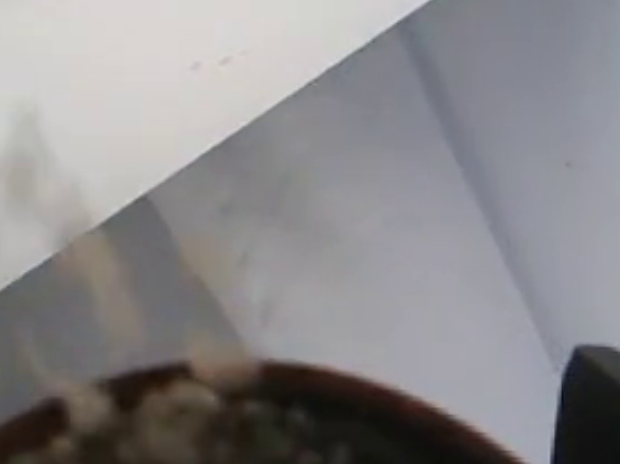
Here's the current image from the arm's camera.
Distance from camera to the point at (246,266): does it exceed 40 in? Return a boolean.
False
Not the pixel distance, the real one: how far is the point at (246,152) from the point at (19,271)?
About 7.3 in.
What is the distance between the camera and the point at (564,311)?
Somewhere near 25.3 in.
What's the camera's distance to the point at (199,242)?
It's 26.7 in away.
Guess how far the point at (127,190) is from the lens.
It's about 19.3 in away.
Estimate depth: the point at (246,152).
26.1 in from the camera.
